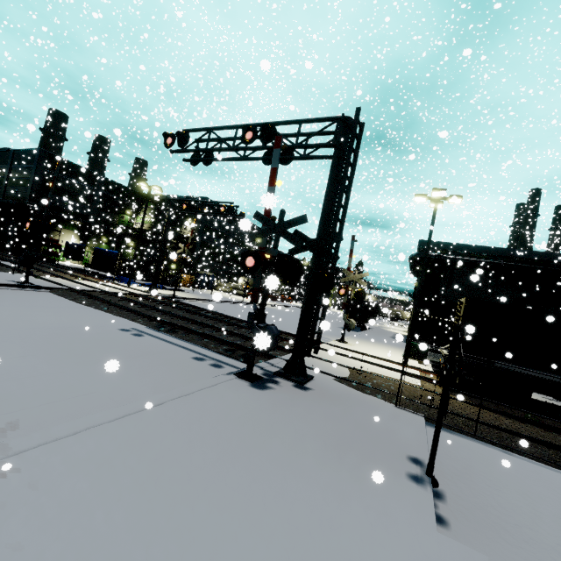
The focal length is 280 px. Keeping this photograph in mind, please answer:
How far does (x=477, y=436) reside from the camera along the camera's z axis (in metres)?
7.52

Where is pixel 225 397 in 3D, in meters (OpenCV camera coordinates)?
(-1.30, 2.78, 6.67)

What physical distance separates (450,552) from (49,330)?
12.0 m

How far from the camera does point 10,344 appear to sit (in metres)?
7.86

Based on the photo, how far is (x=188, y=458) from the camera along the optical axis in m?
4.26

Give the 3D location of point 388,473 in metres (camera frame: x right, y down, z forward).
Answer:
(1.90, 3.39, 4.93)

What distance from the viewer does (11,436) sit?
4.33 m

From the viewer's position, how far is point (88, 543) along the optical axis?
8.95 ft

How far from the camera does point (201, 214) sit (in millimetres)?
24797

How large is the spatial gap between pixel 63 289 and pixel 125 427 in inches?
679

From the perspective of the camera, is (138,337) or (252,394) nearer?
(252,394)

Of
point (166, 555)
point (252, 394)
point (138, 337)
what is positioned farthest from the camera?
point (138, 337)

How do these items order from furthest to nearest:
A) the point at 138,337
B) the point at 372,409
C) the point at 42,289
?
the point at 42,289, the point at 138,337, the point at 372,409

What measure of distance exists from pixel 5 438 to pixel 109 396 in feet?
6.29

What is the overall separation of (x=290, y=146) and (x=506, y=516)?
10830 millimetres

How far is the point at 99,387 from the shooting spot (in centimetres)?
645

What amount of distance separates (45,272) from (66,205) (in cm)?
2578

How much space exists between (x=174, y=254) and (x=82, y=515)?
469 cm

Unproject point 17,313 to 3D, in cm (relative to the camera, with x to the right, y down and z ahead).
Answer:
(-1032, 129, 1103)

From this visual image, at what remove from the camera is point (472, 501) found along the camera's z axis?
206 inches

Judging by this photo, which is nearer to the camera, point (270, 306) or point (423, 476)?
point (423, 476)

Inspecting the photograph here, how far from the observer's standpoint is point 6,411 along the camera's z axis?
4.89 meters

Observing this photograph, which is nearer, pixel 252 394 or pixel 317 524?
pixel 317 524
